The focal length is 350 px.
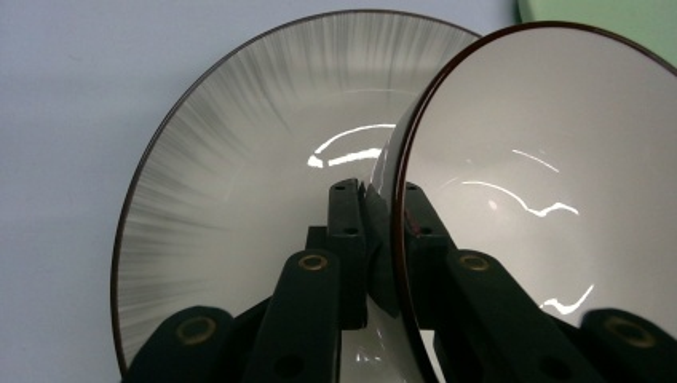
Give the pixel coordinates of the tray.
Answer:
[615,18]

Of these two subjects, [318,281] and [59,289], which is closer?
[318,281]

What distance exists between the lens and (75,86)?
13.1 cm

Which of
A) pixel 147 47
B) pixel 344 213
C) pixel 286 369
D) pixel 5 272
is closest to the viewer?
pixel 286 369

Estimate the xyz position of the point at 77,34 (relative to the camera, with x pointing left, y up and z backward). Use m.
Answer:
(0.103, 0.062, -0.135)

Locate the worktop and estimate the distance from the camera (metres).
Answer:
(64, 120), 0.128 metres

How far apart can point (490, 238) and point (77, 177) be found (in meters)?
0.16

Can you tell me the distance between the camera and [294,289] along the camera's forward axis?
6.4cm

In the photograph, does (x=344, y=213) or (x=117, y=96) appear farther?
(x=117, y=96)

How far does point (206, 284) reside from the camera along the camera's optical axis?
0.12 m

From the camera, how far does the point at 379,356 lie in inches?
5.11

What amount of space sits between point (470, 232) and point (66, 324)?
152mm

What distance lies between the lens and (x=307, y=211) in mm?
135

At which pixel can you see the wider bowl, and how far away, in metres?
(241, 177), 0.130 metres

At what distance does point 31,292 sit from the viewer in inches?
4.55

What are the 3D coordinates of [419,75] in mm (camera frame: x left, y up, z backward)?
(-33, 48, -144)

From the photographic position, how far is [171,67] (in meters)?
0.14

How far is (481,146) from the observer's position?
0.13 m

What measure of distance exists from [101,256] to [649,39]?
0.960 feet

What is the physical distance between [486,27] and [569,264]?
0.395 feet

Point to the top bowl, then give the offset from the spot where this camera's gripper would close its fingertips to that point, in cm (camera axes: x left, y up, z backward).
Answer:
(545,160), offset (-7.3, 2.0, -2.5)
